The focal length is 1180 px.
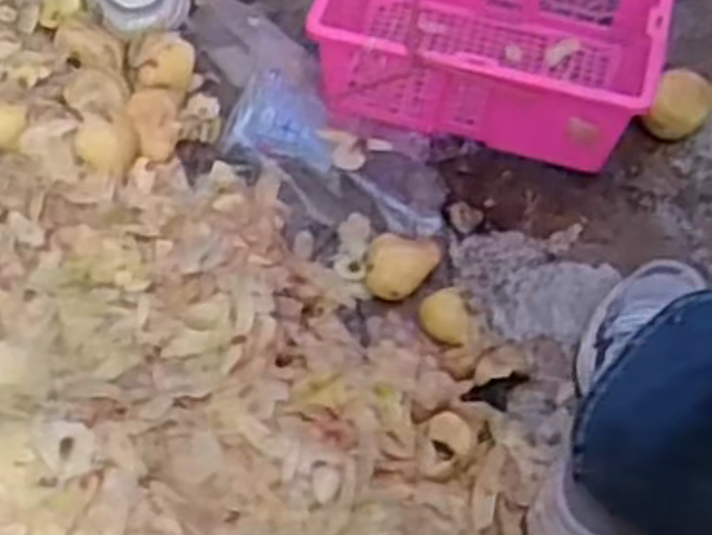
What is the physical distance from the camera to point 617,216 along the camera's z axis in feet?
3.354

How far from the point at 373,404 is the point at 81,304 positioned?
0.772 ft

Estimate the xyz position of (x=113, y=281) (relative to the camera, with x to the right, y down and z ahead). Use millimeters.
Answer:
(-192, 11, 921)

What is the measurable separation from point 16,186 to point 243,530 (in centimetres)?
37.6

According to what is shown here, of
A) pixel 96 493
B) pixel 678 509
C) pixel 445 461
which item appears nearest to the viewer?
pixel 678 509

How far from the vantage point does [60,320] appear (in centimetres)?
87.0

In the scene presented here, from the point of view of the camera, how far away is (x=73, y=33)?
1.105 meters

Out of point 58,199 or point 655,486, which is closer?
point 655,486

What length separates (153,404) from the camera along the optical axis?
0.799m

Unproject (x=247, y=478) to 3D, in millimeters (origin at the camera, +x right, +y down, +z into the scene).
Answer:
(-72, 140, 777)

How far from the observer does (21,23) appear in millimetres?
1147

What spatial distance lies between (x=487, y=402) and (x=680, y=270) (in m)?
0.183

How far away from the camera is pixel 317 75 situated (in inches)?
41.74

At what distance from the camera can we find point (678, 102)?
3.455 ft

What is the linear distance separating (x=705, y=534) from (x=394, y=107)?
1.697 ft

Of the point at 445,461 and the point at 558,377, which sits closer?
the point at 445,461

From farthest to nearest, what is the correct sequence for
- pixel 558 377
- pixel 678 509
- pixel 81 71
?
pixel 81 71 → pixel 558 377 → pixel 678 509

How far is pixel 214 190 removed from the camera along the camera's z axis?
103.1 cm

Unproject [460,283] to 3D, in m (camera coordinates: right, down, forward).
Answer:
(0.086, 0.013, 0.984)

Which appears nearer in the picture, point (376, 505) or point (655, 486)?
point (655, 486)

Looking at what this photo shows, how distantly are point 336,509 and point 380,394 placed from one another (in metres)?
0.133

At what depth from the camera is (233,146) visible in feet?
3.482

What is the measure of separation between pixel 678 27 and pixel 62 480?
2.486 feet
